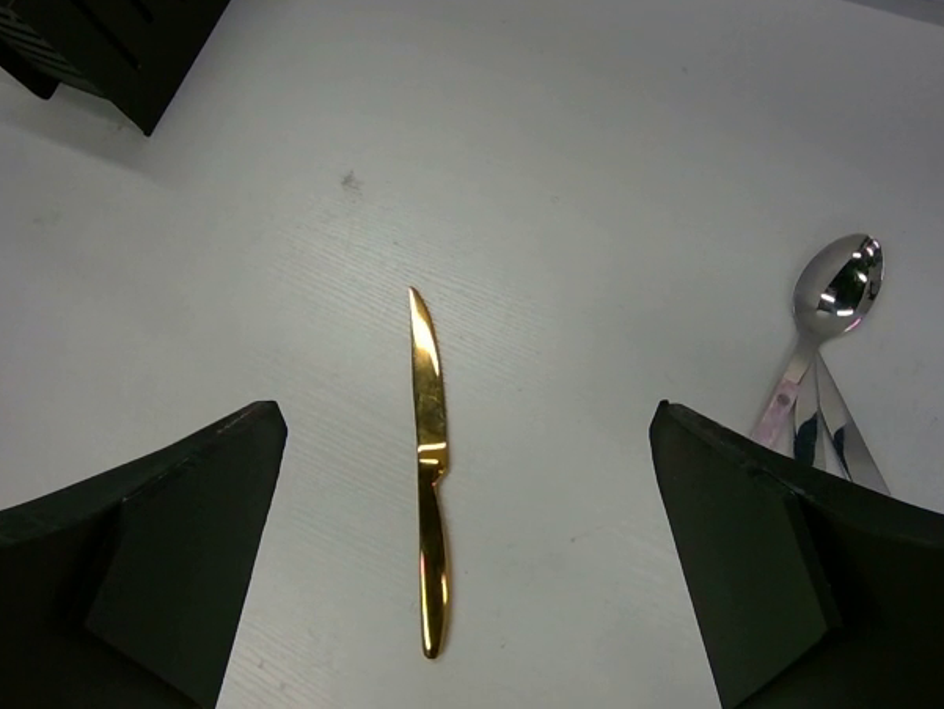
- Does the gold knife at pixel (429, 475) lie left or right of the jaws?
- Left for the gold knife at pixel (429, 475).
- Checking: how far is the silver spoon at pixel (837, 291) from my camera right now? Round it.
- About 0.35 m from the camera.
- How far ahead along the tool axis is the gold knife at pixel (429, 475) from the TCP? Round it.
- 0.09 m forward.
- With respect to the gripper, is the silver spoon at pixel (837, 291) located on the left or on the right?
- For the silver spoon at pixel (837, 291), it's right.
